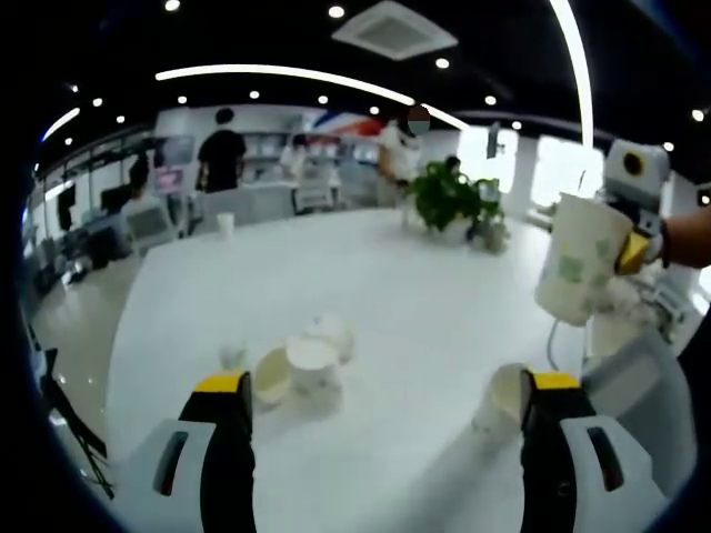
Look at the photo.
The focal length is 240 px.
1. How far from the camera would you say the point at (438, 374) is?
approx. 33.7 cm
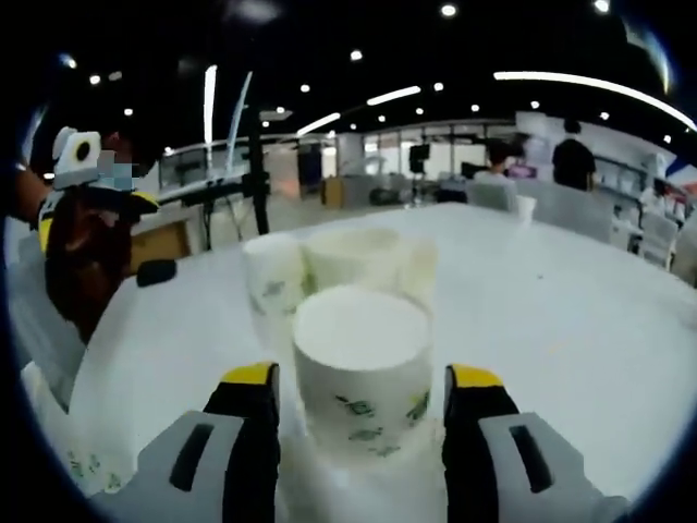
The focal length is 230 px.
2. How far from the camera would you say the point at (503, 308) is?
approx. 20.5 cm
